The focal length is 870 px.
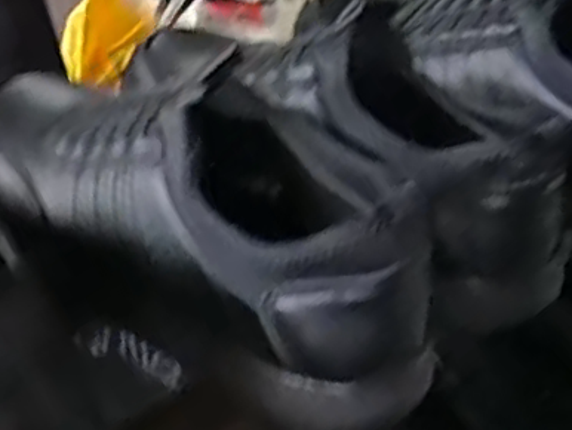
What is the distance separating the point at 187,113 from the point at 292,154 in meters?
0.056

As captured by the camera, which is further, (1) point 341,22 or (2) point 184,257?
(1) point 341,22

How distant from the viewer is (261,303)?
1.028ft

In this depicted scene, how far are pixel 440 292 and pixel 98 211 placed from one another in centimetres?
14.9

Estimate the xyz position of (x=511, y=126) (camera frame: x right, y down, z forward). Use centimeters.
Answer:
(10.3, -4.0, 40.1)

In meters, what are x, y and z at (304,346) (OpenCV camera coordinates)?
(0.007, 0.048, 0.316)

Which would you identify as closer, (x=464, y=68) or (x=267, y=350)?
(x=267, y=350)

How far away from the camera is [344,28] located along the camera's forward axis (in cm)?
39.4

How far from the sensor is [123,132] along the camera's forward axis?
37.1 centimetres

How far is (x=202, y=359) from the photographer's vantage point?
350mm

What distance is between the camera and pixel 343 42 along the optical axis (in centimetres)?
39.2

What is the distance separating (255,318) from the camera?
0.316m

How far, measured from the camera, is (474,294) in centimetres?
37.9

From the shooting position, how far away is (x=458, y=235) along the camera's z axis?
363 millimetres

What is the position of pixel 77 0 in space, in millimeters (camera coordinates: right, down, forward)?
(-492, -506, 2043)

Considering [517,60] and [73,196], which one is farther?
[517,60]

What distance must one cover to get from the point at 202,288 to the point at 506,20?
24.4cm

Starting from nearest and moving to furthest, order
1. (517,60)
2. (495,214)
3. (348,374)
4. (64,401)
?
1. (64,401)
2. (348,374)
3. (495,214)
4. (517,60)

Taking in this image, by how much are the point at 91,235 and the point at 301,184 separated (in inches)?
3.69

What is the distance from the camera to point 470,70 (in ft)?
1.566

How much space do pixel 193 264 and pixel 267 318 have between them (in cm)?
3.9

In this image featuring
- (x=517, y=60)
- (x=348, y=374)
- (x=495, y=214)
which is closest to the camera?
(x=348, y=374)

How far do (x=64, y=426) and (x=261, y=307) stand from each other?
0.263 feet
